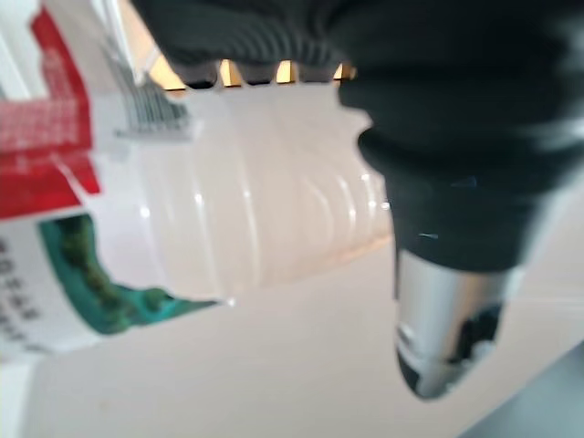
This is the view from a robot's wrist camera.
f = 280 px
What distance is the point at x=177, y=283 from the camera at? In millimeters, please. 98
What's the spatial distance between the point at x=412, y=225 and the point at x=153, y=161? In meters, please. 0.076
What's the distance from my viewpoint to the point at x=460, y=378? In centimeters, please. 8.3
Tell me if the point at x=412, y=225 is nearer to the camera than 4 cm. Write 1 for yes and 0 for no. 0
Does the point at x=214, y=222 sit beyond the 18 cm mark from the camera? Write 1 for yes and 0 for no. 0
